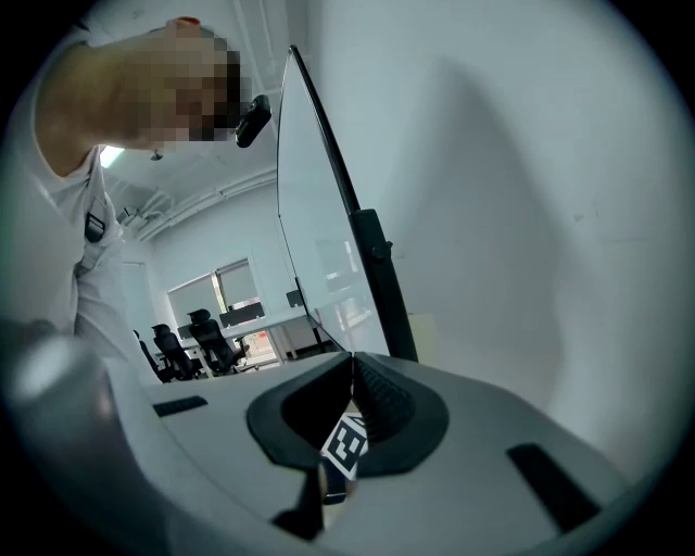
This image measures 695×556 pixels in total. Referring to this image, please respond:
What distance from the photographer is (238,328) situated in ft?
7.11

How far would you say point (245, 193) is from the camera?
8.153 ft

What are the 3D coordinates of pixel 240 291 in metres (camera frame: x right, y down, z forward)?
(-1.944, 0.279, 2.610)

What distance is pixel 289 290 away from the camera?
2572 mm

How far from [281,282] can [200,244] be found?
1.85 metres

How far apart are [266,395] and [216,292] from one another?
11.551 ft

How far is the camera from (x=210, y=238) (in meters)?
2.46

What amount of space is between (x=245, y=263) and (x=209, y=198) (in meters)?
1.31

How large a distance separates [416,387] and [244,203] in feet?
11.02

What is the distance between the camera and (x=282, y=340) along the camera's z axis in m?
2.44

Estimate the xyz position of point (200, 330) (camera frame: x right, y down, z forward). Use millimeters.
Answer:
(-1871, 687, 1582)

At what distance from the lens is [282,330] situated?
96.05 inches

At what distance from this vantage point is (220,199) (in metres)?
2.23

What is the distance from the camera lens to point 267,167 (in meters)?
2.13

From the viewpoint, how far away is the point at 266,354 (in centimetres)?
253.2

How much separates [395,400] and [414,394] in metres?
0.01

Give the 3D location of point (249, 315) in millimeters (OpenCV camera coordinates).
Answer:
(-1673, 660, 2452)
